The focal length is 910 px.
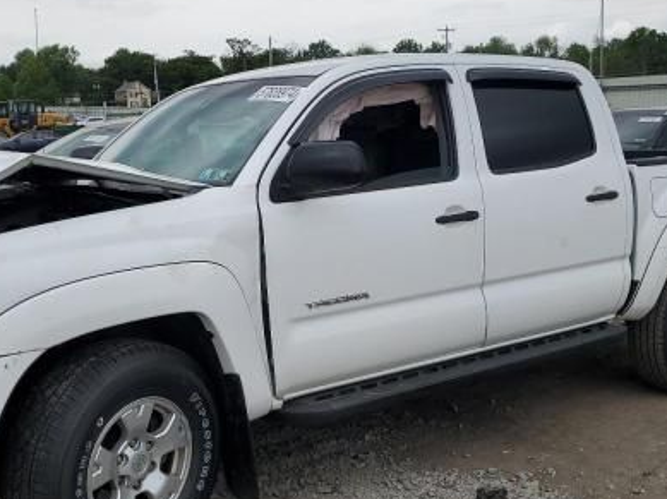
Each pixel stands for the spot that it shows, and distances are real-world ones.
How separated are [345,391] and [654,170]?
93.6 inches

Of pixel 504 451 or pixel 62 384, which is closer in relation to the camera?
pixel 62 384

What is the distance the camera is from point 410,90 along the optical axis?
14.2 ft

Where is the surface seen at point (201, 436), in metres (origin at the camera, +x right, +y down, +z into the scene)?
(-0.51, 0.73, 3.51)

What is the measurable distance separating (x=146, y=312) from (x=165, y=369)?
0.74ft

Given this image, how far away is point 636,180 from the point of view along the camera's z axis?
504 cm

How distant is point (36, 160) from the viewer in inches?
135

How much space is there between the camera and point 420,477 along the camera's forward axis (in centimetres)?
436

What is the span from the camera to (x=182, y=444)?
3471 mm

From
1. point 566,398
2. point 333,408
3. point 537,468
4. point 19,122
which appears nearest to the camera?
point 333,408

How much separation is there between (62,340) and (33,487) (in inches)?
20.1

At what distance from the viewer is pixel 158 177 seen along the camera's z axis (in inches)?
146

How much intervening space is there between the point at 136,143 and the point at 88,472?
197 cm

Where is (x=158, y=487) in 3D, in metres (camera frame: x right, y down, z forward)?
(-0.66, 0.91, 3.42)

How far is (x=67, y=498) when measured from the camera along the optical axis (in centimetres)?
309

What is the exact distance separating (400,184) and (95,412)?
5.57ft

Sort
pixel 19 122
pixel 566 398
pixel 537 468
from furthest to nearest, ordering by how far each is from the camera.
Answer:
1. pixel 19 122
2. pixel 566 398
3. pixel 537 468

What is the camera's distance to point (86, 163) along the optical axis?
3.60 m

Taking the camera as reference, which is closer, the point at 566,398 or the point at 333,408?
the point at 333,408

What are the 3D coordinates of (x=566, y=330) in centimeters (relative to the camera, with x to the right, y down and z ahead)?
(123, 43, 483)

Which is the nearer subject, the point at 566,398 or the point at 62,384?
the point at 62,384

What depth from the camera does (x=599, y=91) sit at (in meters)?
5.07

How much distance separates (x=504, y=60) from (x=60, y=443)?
2959 mm
